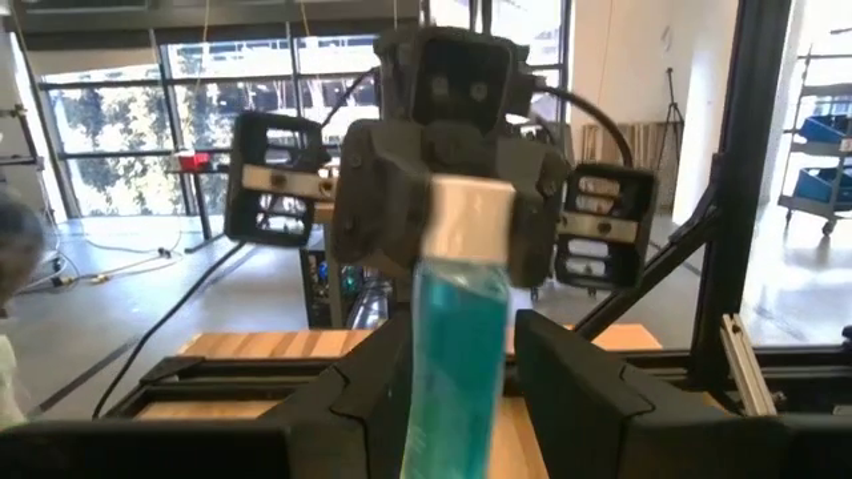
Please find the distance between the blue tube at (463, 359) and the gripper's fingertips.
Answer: 0.5 inches.
